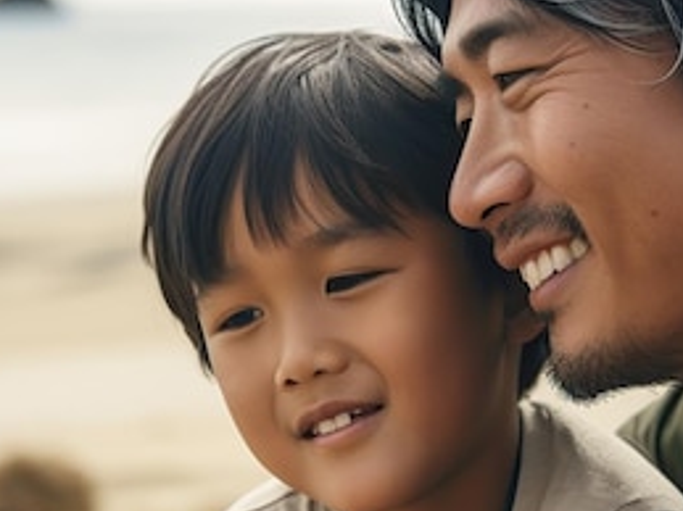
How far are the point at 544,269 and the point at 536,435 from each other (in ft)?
1.11

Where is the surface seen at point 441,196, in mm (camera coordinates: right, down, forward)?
(129, -76, 2344)

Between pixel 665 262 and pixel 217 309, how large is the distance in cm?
58

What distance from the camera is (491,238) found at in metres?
2.31

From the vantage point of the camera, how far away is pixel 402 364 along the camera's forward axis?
86.6 inches

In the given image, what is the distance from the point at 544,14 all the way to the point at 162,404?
5.63 meters

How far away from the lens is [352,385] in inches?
86.8

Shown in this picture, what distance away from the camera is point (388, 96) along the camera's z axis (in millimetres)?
2405

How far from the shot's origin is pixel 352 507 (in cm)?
220

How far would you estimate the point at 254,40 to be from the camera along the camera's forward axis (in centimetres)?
257

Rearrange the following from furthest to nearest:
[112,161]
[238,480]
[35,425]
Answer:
[112,161]
[35,425]
[238,480]

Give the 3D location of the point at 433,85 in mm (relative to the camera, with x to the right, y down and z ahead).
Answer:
(125, -230, 2461)

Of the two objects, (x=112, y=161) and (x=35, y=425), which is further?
(x=112, y=161)

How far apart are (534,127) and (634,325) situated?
0.26 metres

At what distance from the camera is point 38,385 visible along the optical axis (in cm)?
833

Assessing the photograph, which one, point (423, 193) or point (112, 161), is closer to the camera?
point (423, 193)

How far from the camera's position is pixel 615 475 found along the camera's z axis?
232cm

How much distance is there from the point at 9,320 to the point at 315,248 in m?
7.90

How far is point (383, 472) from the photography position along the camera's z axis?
2194 mm

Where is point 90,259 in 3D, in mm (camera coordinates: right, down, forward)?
(-1590, 26, 11654)

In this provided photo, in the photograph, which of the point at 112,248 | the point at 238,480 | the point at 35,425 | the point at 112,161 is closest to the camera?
the point at 238,480

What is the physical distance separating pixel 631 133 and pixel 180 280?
670 millimetres

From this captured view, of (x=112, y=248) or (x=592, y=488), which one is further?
(x=112, y=248)
